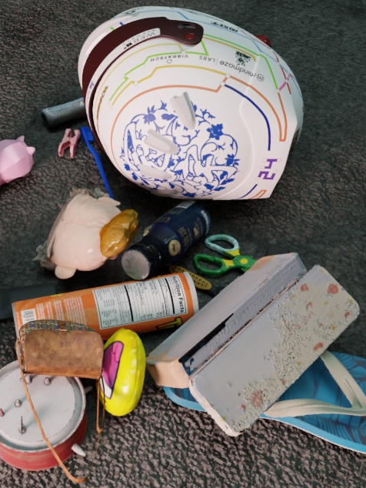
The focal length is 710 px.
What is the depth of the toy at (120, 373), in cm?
76.4
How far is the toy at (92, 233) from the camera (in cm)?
87.1
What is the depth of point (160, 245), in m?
0.849
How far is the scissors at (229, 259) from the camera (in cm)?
90.1
